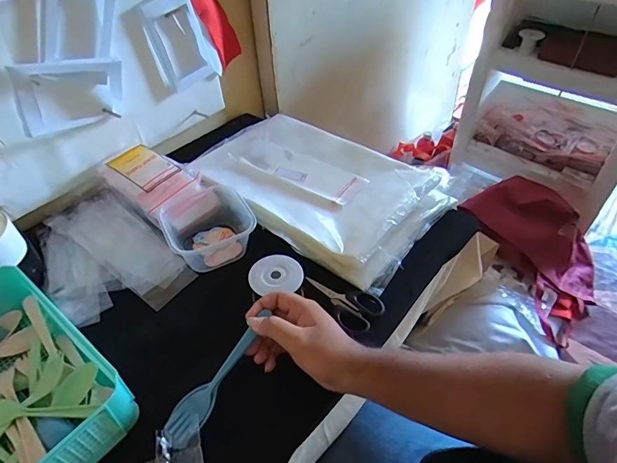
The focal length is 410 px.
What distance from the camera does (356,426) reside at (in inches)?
19.65

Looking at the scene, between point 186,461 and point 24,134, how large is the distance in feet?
1.536

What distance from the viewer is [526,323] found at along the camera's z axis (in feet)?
3.448

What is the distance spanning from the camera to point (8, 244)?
1.671 feet

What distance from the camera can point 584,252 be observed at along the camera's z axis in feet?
4.034

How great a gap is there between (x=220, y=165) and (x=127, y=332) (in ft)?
0.993

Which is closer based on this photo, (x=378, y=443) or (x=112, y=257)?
(x=378, y=443)

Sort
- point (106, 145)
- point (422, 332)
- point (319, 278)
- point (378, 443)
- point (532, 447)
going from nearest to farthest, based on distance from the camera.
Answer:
point (532, 447) < point (378, 443) < point (319, 278) < point (106, 145) < point (422, 332)

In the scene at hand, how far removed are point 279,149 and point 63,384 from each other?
48.0cm

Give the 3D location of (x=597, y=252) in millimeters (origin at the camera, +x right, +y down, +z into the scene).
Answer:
(937, 69, 1319)

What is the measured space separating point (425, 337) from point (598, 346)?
0.484 m

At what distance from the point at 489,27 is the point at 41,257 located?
127.5 centimetres

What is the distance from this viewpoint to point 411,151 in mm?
1483

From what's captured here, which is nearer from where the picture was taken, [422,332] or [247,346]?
[247,346]

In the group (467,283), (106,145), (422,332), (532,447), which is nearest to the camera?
(532,447)

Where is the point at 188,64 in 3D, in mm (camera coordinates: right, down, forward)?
(-207, -289, 705)

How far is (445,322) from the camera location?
1.006 m

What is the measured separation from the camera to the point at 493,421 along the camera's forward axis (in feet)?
1.253

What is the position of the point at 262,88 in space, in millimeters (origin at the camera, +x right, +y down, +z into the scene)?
(-100, -311, 882)

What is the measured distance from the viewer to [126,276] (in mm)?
553

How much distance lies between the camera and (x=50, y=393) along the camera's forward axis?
43.7cm

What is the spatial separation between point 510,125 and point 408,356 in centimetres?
119.1
